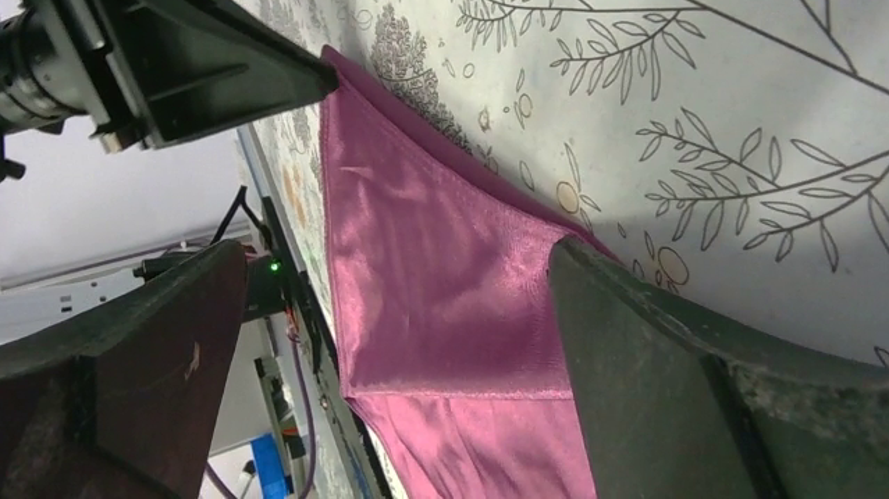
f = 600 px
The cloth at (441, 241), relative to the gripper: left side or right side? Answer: right
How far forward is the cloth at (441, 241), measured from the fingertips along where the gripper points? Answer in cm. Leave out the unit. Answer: 3.6
